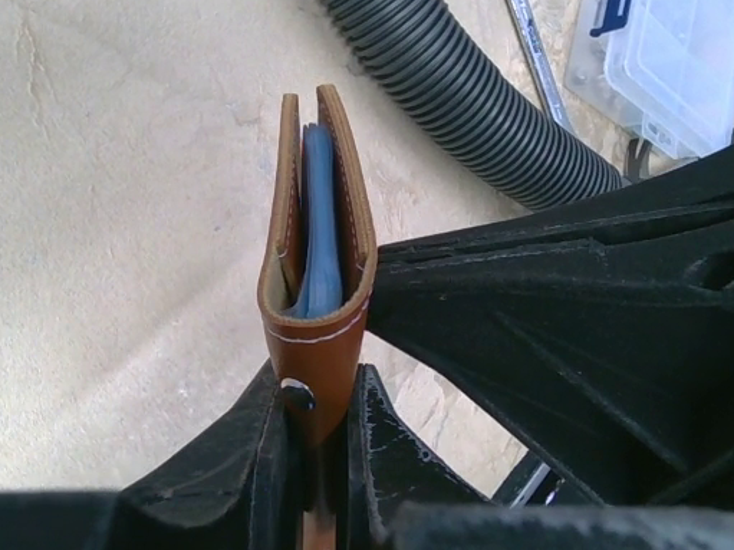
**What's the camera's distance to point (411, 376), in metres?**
0.327 metres.

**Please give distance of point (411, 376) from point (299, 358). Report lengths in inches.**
9.3 inches.

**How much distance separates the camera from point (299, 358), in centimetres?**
9.7 centimetres.

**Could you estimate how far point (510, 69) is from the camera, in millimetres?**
362 millimetres.

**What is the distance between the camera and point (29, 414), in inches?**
8.7 inches.

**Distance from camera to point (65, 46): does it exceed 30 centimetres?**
No.

